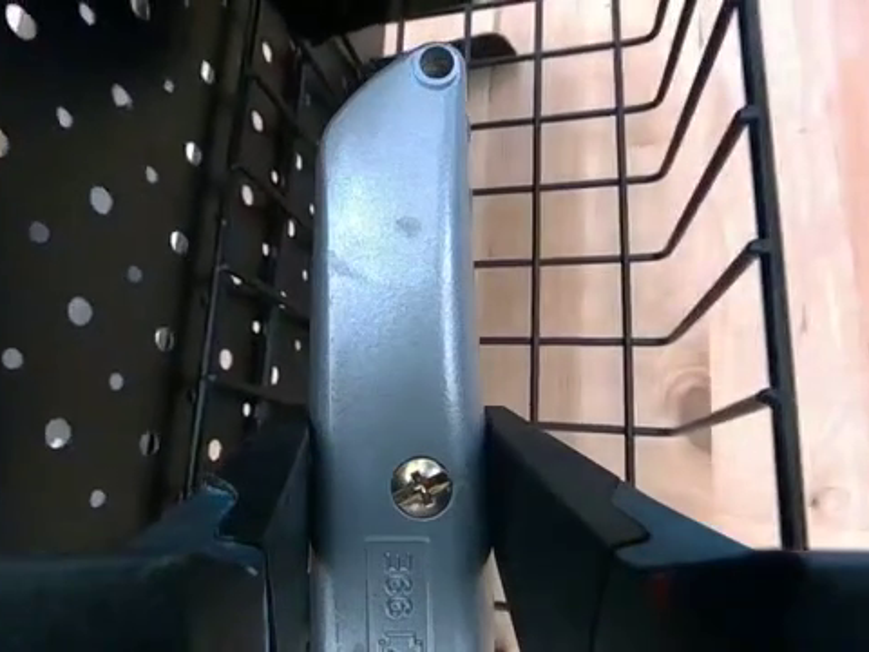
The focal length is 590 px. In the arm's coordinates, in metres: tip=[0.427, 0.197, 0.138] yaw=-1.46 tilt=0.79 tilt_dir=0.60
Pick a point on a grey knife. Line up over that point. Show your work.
Grey knife: at (382, 345)
Where the gripper would land: (408, 434)
Gap right in the image ≈ 0.009 m (measured in the arm's xy plane; from this camera angle, the point appears left of the landing spot)
Gap up in the image ≈ 0.007 m
Image right, in the arm's axes = (cos(yaw), sin(yaw)) = (cos(-1.46), sin(-1.46)) = (0.111, -0.994)
Image up, in the arm's axes = (-sin(yaw), cos(yaw)) = (0.994, 0.111)
Move = gap right × image right + gap up × image up = 0.009 × (0.111, -0.994) + 0.007 × (0.994, 0.111) = (0.008, -0.008) m
Target = tip + move = (0.427, 0.197) + (0.008, -0.008) = (0.435, 0.189) m
Distance to move = √(0.008² + (-0.008)²) = 0.011 m
Lined up to begin with (within 0.02 m)? 0.011 < 0.02, so yes
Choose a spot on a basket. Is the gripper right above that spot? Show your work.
Basket: at (639, 272)
Where the gripper would land: (408, 434)
Gap right in the image ≈ 0.048 m
Gap up in the image ≈ 0.079 m
Image right, in the arm's axes = (cos(yaw), sin(yaw)) = (cos(-1.46), sin(-1.46)) = (0.111, -0.994)
Image up, in the arm's axes = (-sin(yaw), cos(yaw)) = (0.994, 0.111)
Move = gap right × image right + gap up × image up = 0.048 × (0.111, -0.994) + 0.079 × (0.994, 0.111) = (0.084, -0.039) m
Target = tip + move = (0.427, 0.197) + (0.084, -0.039) = (0.511, 0.158) m
Distance to move = √(0.084² + (-0.039)²) = 0.093 m
Lined up (within 0.02 m)? 0.093 ≥ 0.02, so no
